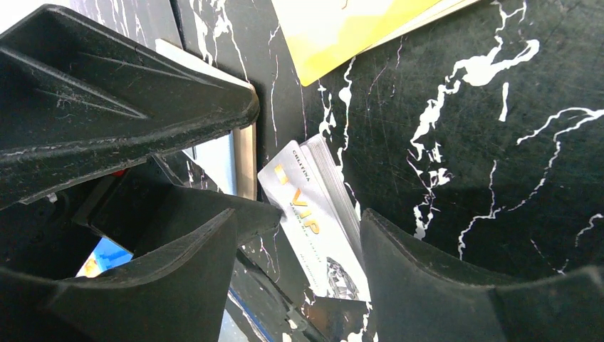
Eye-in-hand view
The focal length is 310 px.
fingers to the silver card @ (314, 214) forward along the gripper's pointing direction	9 millimeters
